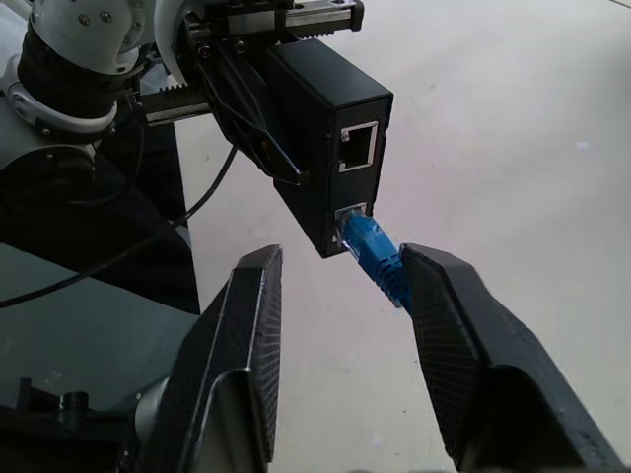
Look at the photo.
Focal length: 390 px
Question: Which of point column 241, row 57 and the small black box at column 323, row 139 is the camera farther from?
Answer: It's point column 241, row 57.

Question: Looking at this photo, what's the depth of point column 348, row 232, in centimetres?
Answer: About 11.9 centimetres.

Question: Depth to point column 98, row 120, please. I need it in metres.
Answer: Somewhere near 0.235 metres.

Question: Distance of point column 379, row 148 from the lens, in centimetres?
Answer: Roughly 11.1 centimetres.

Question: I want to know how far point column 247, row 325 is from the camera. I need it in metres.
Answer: 0.065 metres, roughly.

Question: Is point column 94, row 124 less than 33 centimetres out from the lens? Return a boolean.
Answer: true

